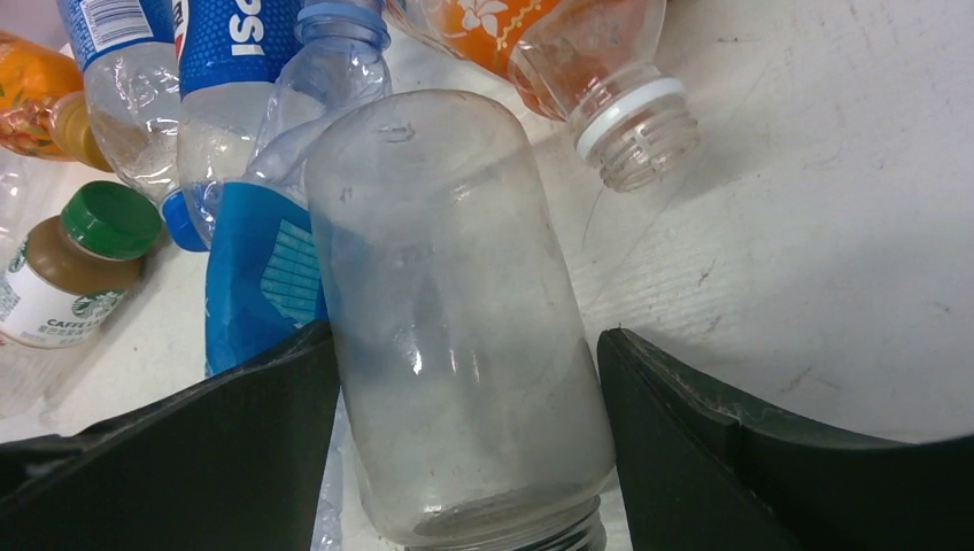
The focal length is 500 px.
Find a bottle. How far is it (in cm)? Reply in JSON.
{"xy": [481, 435], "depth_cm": 11.0}
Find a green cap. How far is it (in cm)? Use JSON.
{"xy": [109, 217], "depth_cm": 25.0}
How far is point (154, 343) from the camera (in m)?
0.277
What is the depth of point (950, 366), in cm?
12.5
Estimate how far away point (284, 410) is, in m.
0.098
